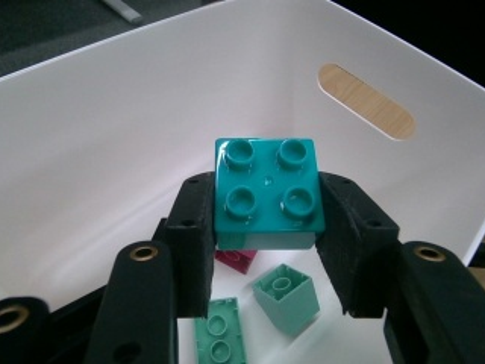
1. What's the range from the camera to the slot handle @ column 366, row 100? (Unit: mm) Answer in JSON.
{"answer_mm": 414}
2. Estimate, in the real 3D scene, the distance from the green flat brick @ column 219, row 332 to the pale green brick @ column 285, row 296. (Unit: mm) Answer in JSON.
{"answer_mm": 50}
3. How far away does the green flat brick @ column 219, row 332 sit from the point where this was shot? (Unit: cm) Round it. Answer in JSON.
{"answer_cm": 22}
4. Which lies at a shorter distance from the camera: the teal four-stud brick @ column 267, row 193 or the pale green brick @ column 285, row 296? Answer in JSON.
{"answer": "teal four-stud brick"}
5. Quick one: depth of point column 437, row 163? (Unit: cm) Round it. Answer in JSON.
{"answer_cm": 23}
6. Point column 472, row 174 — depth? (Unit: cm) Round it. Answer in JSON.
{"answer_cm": 20}
